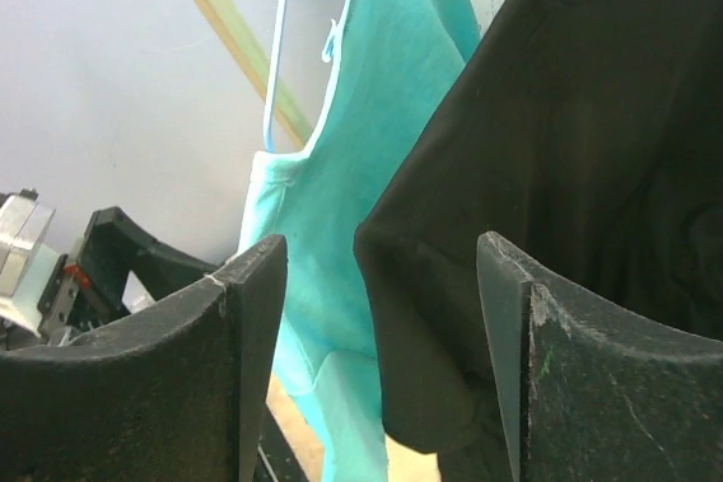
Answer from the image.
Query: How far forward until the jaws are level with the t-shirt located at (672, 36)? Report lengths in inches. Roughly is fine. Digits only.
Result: 8
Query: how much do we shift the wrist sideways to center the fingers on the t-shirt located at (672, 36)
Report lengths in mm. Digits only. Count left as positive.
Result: -200
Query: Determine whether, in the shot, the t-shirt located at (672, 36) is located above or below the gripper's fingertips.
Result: above
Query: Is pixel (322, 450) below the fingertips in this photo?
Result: yes
